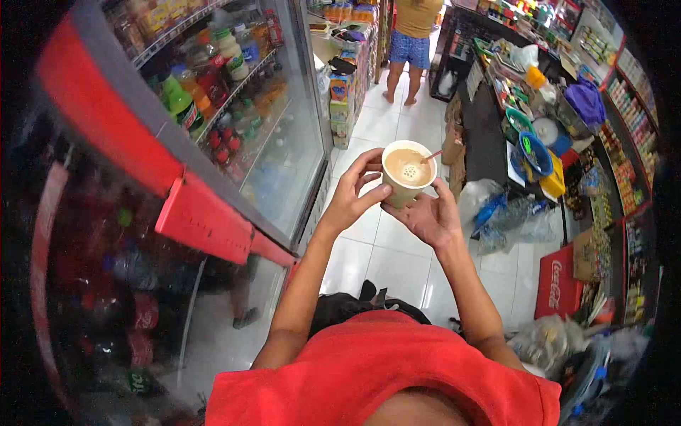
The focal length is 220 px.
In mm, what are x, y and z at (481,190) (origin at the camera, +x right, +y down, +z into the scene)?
(655, -94, 836)

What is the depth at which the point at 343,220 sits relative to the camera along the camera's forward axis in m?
0.30

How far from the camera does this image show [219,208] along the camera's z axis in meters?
0.32

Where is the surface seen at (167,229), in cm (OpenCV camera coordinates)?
(-20.7, 2.2, 20.4)

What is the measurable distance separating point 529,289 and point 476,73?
68.07 inches

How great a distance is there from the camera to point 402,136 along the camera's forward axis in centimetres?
177.9

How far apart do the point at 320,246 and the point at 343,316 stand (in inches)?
8.30

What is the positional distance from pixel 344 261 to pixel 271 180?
0.74 metres

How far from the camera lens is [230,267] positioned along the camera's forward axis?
106.3 cm

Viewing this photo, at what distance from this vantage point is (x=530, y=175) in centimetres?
62.8

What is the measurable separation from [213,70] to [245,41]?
5.64 inches

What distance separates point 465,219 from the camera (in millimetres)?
958

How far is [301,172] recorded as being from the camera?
1117 millimetres

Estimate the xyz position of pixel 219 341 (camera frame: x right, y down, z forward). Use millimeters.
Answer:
(-775, 851, 1084)

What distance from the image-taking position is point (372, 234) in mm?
1413

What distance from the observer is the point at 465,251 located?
304mm
